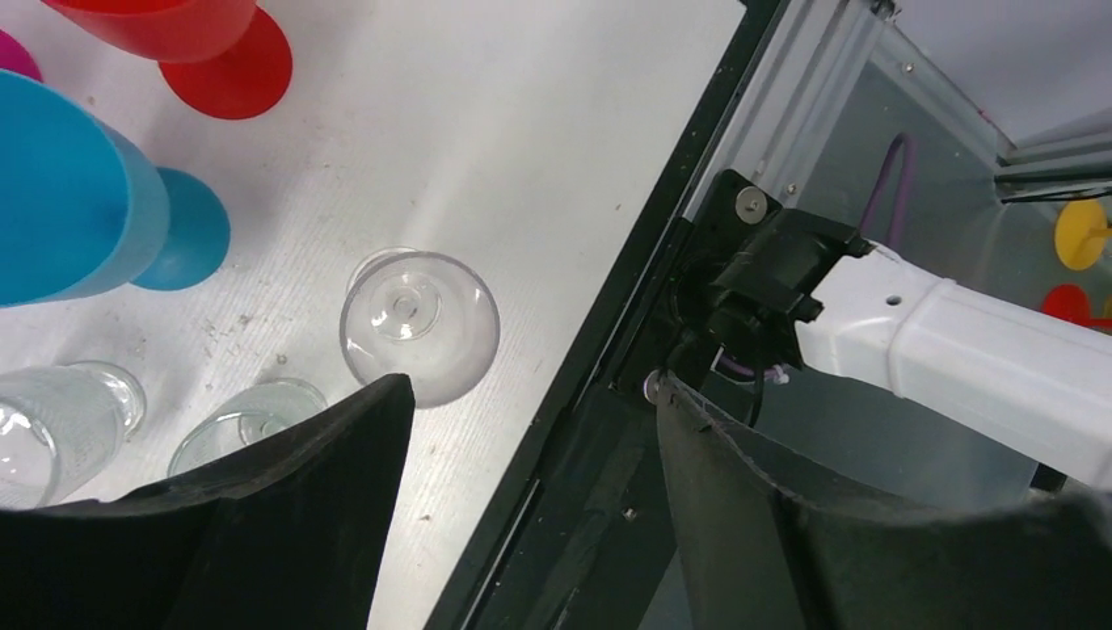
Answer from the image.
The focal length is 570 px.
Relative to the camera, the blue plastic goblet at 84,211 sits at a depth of 243 mm.
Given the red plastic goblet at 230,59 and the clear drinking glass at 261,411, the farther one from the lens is the red plastic goblet.
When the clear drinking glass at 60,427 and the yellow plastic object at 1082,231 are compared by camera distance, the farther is the yellow plastic object.
